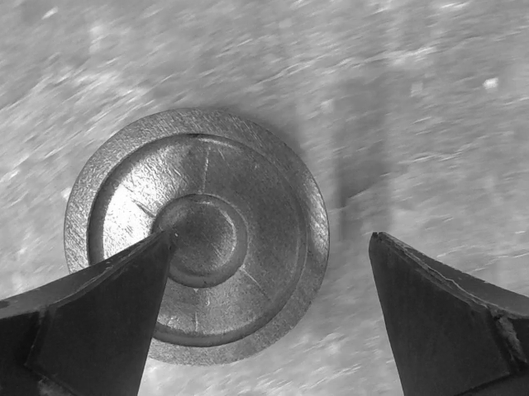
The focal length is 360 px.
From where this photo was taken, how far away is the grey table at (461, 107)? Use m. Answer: About 0.154 m from the camera.
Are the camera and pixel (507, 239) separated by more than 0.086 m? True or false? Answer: true
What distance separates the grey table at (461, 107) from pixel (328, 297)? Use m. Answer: ~0.103 m
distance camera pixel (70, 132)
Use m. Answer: Its depth is about 0.153 m.
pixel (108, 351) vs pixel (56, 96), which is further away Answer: Pixel (56, 96) is the more distant one.
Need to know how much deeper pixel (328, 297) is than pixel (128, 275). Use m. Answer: It's 0.055 m deeper.
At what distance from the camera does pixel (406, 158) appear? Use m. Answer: Roughly 0.156 m from the viewpoint.
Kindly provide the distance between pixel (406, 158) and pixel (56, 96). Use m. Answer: They're about 0.152 m apart.
